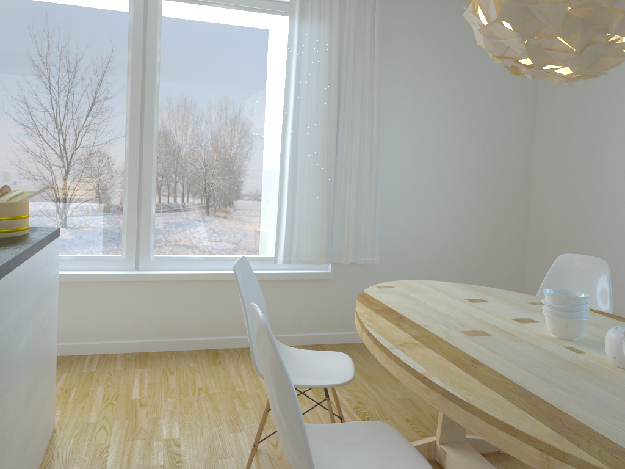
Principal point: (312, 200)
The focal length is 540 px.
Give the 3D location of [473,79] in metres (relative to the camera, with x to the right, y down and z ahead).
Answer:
(1.26, -0.95, 4.23)

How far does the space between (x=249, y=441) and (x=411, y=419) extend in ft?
2.85

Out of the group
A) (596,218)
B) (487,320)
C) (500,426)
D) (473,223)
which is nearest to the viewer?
(500,426)

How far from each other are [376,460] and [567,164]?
3.22 meters

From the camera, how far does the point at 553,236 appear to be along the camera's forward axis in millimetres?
4172

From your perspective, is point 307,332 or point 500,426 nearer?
point 500,426

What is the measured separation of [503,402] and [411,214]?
2.89 metres

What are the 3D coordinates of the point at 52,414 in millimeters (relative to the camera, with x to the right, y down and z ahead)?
(-1194, 981, 2478)

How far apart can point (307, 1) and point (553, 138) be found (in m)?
2.16

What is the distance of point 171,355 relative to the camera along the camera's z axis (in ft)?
11.8

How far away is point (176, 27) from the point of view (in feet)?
12.1

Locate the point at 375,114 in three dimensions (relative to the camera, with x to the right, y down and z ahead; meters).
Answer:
(0.46, -0.63, 3.94)

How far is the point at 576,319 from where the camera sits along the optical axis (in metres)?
1.82

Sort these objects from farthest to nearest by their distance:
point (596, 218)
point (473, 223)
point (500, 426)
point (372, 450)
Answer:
point (473, 223)
point (596, 218)
point (372, 450)
point (500, 426)

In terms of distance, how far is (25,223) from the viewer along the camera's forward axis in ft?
7.31

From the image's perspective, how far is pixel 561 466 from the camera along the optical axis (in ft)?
3.57

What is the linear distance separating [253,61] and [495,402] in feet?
10.0

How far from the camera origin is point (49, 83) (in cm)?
348

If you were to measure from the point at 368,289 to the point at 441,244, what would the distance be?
187cm

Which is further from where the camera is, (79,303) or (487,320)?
(79,303)

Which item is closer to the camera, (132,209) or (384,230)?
(132,209)

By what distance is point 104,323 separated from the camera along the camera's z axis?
11.7ft

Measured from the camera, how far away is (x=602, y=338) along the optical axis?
190cm
